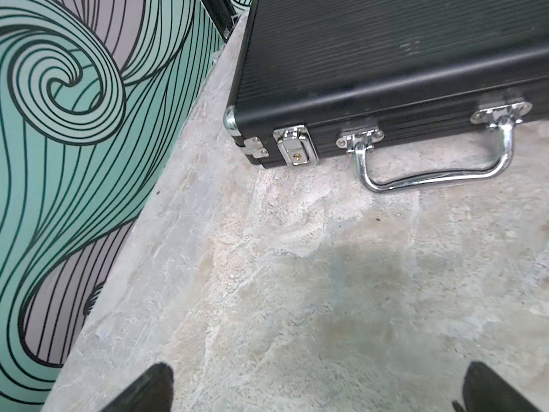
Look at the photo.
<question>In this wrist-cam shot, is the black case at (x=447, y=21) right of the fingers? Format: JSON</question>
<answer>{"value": true}</answer>
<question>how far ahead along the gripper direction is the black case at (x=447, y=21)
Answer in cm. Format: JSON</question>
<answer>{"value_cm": 17.0}</answer>
